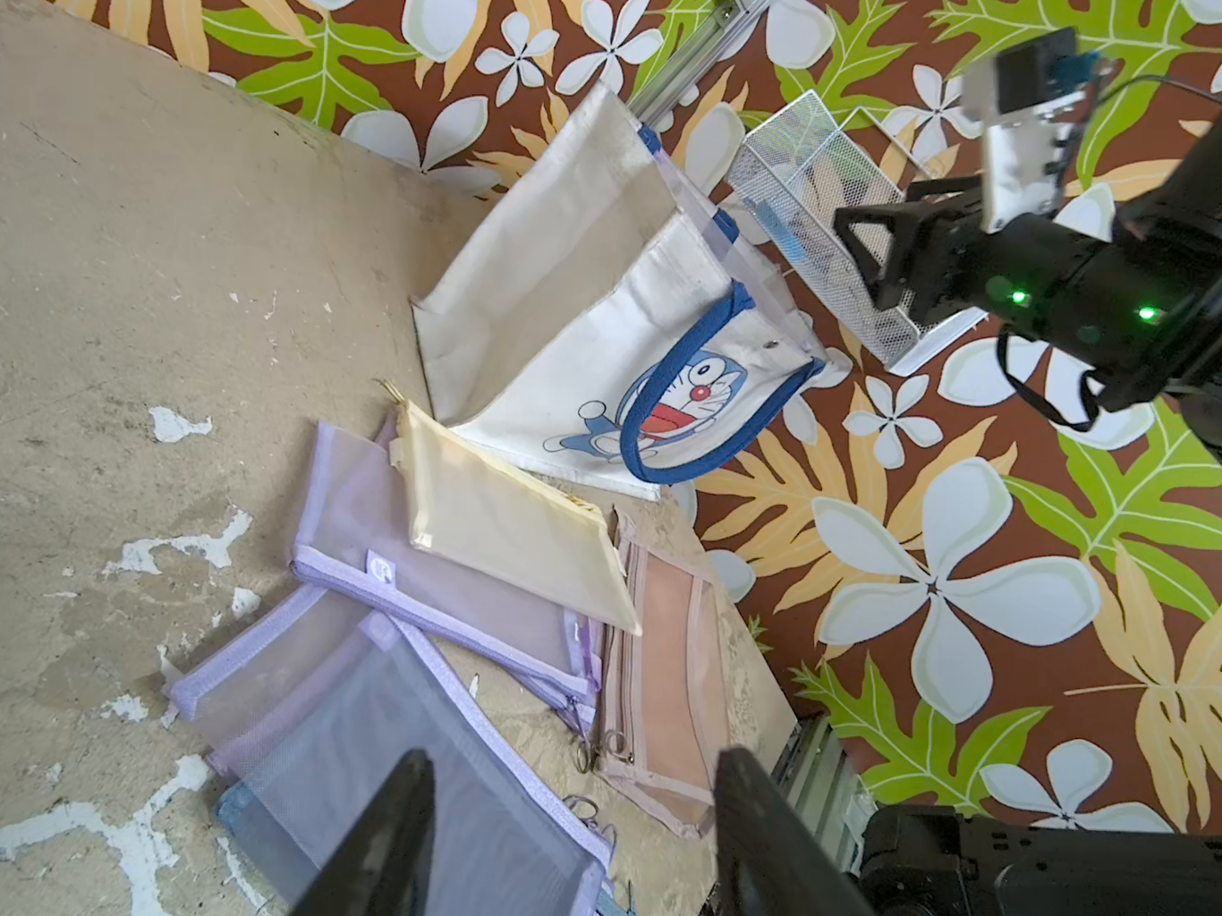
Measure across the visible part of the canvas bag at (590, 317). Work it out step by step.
Real size ≈ 29.4 cm
Opposite edges: (485, 220), (737, 453)
Apparent size = sqrt((737 - 485)^2 + (453 - 220)^2) = 343 px
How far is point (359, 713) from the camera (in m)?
0.308
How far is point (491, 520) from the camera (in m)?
0.421
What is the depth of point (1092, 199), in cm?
57.4
